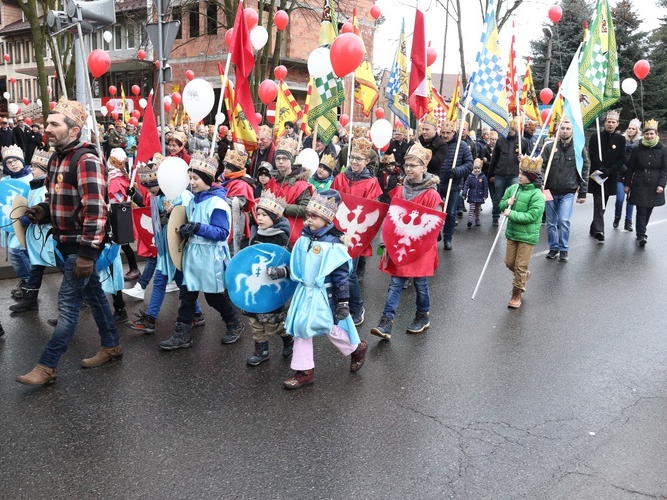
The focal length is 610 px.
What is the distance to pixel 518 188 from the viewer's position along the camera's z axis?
6963 mm

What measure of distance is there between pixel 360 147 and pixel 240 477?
423cm

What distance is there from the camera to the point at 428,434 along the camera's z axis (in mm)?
3914

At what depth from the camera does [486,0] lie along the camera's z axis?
2229 cm

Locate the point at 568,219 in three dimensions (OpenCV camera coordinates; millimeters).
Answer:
(3611, -469, 9416)

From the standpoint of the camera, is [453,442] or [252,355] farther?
[252,355]

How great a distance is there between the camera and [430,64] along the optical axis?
487 inches

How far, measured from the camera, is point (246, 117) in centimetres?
723

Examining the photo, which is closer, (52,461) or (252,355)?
(52,461)

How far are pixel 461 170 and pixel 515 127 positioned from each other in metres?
2.94

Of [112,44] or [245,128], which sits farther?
[112,44]

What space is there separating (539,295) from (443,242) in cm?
303

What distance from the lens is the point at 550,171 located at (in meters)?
9.43

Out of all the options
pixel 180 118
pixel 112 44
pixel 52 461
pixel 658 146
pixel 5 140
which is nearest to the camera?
pixel 52 461

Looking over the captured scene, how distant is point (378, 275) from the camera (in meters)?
8.26

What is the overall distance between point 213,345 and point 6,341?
71.7 inches

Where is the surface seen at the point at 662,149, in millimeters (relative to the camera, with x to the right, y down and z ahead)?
(5652, -1727, 10553)

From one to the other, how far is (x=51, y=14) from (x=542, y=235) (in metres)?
8.95

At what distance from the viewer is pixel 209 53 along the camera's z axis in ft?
116

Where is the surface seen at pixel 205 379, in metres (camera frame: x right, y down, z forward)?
(-0.99, 1.00, 4.68)

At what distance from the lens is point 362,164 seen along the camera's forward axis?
662 centimetres

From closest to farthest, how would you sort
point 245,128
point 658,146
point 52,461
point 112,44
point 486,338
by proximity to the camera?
point 52,461 < point 486,338 < point 245,128 < point 658,146 < point 112,44

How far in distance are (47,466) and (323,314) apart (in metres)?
2.02
